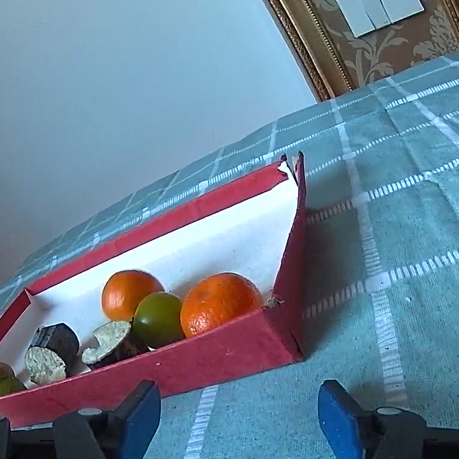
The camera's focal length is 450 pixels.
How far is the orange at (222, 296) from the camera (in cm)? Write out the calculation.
True size ≈ 4.1 cm
Edge pixels: (180, 316), (253, 283)
Size in pixels = √((253 − 180)² + (316 − 283)²) = 80 px
Distance = focal length × true size ÷ size in pixels = 450 × 4.1 ÷ 80 = 23.1 cm
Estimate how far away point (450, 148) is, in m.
0.303
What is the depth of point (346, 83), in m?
0.810
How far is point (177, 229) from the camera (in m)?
0.390
